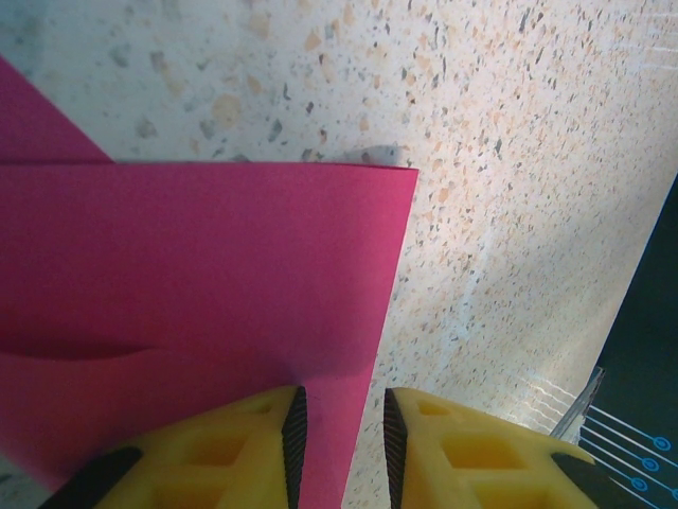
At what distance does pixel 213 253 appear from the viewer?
0.064 m

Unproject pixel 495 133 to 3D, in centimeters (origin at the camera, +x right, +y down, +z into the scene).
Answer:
(4.4, -3.4, 11.6)

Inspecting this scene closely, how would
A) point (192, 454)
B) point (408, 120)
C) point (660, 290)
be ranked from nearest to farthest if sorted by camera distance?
point (192, 454) < point (408, 120) < point (660, 290)

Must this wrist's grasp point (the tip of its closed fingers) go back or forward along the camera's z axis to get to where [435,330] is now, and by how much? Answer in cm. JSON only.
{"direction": "forward", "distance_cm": 4.2}

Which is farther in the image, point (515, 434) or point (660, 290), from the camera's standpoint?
point (660, 290)

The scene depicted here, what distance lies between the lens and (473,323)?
156mm

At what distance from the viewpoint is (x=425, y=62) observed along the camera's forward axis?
85 mm

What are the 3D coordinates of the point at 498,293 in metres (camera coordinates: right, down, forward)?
(0.064, 0.016, 0.164)

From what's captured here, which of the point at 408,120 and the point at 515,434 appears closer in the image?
the point at 515,434

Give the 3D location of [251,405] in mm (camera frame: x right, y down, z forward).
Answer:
(-16, 29, 78)

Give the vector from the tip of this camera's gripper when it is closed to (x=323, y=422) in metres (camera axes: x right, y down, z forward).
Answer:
(-0.005, 0.008, 0.010)

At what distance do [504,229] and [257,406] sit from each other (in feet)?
0.350

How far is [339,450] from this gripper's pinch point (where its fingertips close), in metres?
0.028

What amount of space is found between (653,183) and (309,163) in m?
0.363

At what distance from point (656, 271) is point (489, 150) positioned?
50.9cm

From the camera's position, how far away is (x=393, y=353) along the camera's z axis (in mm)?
120

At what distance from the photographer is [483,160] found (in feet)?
0.383

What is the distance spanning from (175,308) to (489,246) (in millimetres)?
110

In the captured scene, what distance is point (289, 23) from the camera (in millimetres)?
61

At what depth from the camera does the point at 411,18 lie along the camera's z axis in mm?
78

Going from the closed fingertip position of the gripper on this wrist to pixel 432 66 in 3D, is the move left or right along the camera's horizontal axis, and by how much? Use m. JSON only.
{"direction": "right", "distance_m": 0.019}

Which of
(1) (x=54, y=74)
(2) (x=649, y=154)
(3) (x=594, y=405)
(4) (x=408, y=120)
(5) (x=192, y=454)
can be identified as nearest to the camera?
(1) (x=54, y=74)

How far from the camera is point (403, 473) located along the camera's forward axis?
69 mm

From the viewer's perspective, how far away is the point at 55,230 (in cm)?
4.8

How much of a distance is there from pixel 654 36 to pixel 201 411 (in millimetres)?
241

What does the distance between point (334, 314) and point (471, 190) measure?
57 millimetres
